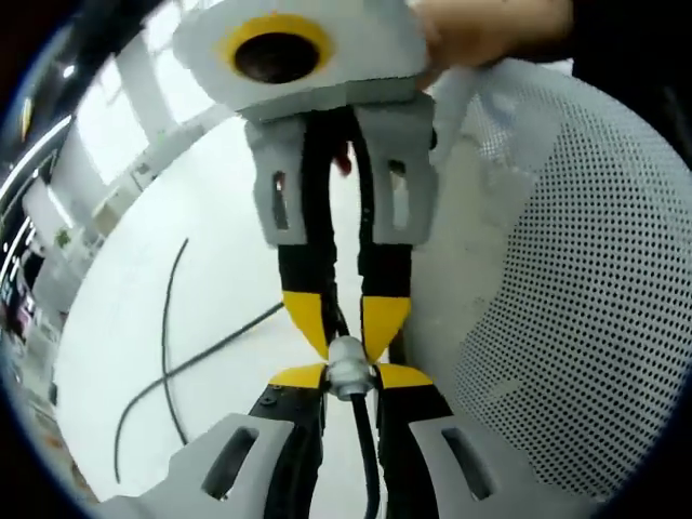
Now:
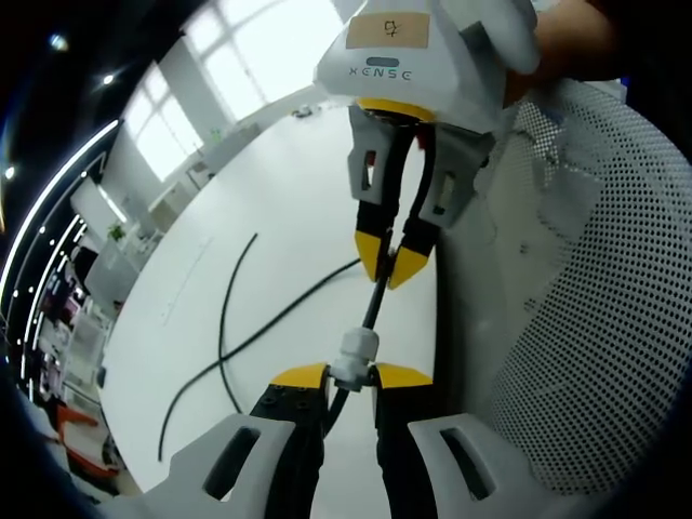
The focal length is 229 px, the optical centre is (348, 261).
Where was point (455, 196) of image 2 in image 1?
moved
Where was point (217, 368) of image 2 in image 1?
[162, 385]
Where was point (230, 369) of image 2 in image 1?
[175, 387]
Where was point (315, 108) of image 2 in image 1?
hidden
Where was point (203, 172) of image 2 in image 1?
[147, 174]
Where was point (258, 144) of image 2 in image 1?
[198, 147]
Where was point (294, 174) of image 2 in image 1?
[234, 176]
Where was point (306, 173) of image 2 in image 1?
[245, 175]
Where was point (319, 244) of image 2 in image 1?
[256, 250]
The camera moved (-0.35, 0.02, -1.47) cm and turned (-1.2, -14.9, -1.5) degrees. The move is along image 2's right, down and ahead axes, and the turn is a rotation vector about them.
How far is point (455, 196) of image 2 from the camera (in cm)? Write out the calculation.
Match in image 1: it moved, so can't triangulate
Estimated depth ≈ 11.5 cm
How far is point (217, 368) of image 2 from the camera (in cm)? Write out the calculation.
Match in image 1: (162, 385)
Lens distortion: too large to triangulate
Estimated depth ≈ 28.3 cm
